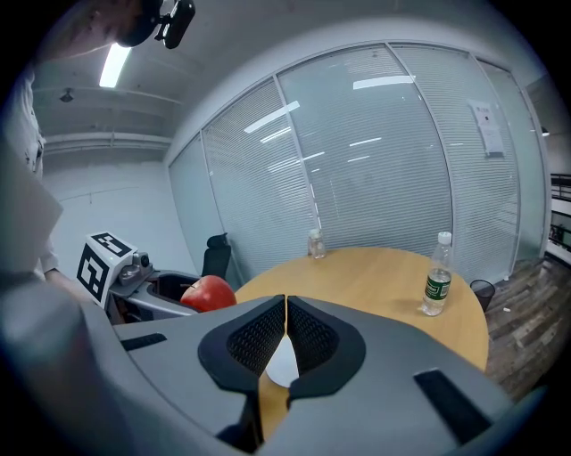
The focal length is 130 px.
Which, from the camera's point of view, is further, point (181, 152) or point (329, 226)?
point (181, 152)

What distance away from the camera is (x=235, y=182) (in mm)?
1246

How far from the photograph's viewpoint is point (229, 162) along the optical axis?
4.020 feet

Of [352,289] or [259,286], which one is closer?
[352,289]

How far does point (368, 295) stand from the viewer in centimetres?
39.1

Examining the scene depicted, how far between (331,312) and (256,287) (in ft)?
2.132

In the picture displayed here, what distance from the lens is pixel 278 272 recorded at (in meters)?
0.772

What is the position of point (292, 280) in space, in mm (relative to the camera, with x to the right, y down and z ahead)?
(29, 260, 637)

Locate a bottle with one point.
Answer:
(434, 276)

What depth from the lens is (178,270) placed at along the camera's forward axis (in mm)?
1755

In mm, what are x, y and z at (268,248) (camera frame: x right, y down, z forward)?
(-171, 196, 1256)

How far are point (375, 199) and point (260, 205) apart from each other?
91.1 centimetres

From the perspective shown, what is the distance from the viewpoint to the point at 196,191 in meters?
1.532

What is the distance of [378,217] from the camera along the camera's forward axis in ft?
2.709

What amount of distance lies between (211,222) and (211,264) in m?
0.525

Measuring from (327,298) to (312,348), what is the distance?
0.433 meters

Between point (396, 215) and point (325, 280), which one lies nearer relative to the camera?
point (325, 280)

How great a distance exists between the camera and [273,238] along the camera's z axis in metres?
1.207
